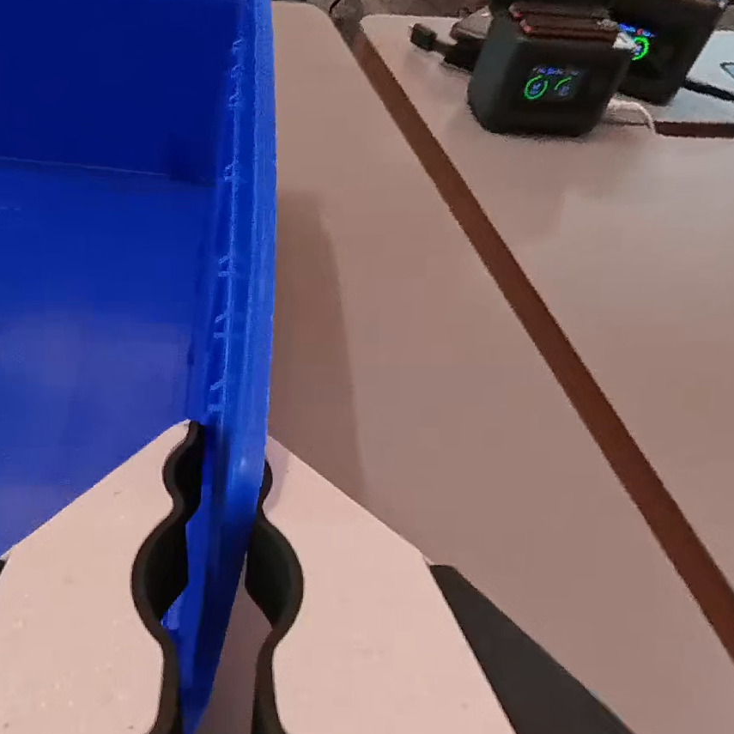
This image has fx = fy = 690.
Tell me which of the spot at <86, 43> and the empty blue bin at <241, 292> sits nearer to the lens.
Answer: the empty blue bin at <241, 292>
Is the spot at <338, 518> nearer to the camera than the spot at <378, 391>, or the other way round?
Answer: the spot at <338, 518>
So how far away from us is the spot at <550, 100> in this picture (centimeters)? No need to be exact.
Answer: 47 centimeters
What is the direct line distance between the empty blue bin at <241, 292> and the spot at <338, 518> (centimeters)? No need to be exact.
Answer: 6 centimeters
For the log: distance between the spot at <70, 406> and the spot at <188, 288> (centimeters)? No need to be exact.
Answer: 8 centimeters
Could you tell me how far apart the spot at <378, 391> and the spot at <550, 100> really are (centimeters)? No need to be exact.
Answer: 27 centimeters
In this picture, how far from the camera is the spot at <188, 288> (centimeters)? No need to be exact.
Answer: 29 centimeters
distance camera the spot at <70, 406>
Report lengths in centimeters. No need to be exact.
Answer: 23 centimeters
